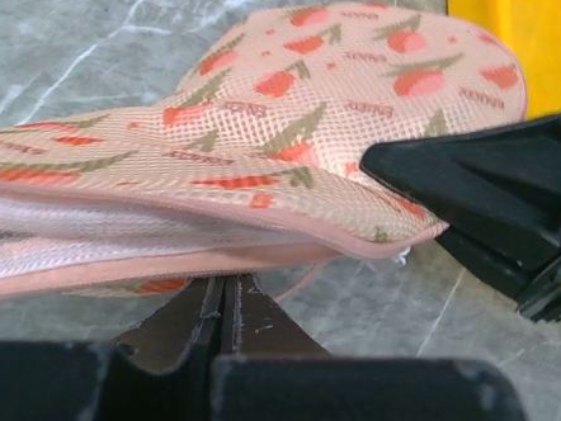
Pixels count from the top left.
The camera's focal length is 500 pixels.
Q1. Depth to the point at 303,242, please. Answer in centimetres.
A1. 14

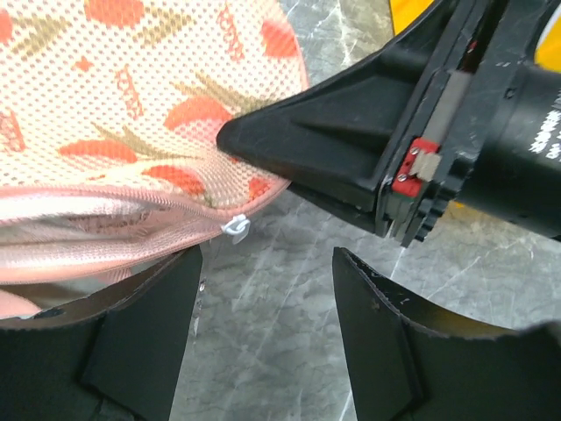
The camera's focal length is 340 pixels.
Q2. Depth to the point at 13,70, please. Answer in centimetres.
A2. 13

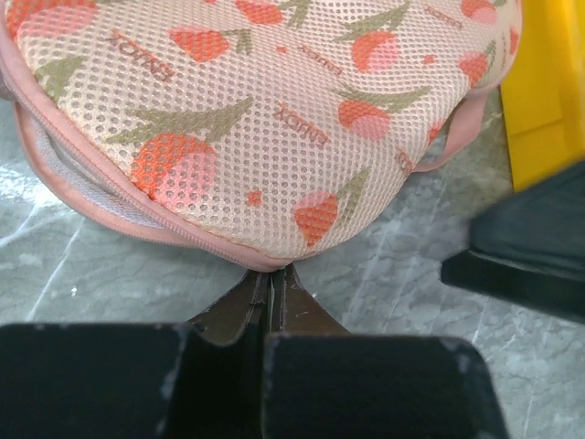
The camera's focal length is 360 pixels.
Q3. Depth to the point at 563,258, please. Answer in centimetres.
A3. 10

